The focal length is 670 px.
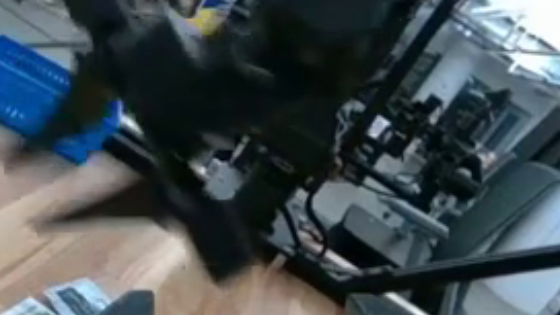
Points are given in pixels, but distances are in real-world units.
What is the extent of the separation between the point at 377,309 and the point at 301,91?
0.263 metres

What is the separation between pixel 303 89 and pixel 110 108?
0.110 metres

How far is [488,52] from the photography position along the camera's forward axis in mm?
4333

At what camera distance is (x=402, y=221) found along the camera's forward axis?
7.736 ft

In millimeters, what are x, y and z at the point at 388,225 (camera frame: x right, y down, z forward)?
(362, 237, 2354)

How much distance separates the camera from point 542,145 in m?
3.272

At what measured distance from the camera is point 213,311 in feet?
1.806

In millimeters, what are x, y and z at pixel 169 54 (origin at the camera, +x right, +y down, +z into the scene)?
(-52, -47, 310)

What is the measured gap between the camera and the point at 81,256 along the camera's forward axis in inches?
19.54

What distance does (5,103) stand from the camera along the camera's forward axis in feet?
2.012

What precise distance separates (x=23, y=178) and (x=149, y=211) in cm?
26.2

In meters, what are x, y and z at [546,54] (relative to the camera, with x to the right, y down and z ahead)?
(1.564, -0.601, 4.279)

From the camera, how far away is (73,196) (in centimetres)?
58.6

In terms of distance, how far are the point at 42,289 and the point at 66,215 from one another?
93mm

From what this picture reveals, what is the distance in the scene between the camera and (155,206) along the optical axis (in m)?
0.342

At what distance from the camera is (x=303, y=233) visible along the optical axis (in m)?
0.812
